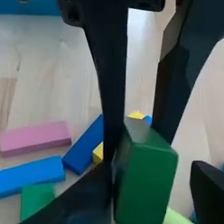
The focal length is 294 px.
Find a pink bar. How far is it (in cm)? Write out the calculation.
Location: (34, 136)
Edge pixels: (32, 125), (37, 150)
Apparent size = √((37 - 32)² + (150 - 125)²) = 25 px
Real size ≈ 3.0 cm
Distance = focal length × real size / apparent size = 294 × 3.0 / 25 = 35.3 cm
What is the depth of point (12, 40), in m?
0.409
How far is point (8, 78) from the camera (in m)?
0.374
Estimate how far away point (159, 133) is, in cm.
12.3
